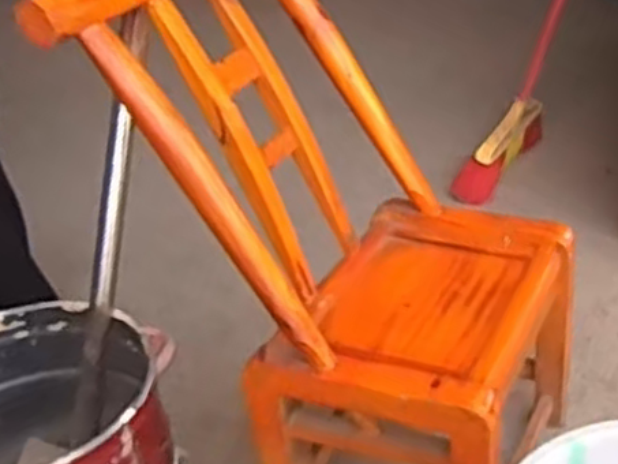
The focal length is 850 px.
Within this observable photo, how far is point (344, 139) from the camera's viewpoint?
5.957 feet

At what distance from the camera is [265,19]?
6.167 feet

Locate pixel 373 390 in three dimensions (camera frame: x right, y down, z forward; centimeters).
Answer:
(6.2, 15.6, 84.0)

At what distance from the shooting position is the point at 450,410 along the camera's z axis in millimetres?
802

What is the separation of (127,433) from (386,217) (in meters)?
0.455

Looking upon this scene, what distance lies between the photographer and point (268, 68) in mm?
1002

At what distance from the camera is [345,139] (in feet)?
5.957

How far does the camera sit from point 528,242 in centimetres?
106.8

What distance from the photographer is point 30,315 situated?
3.412 feet

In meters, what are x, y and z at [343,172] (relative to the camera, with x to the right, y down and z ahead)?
(0.076, -0.121, 1.829)

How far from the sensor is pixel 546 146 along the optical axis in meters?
2.077

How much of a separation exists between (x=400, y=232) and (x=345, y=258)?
0.090m

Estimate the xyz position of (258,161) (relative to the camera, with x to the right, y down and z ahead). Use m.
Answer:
(-0.049, -0.072, 0.956)

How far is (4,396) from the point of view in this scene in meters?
1.074

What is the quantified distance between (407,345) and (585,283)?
0.713 m
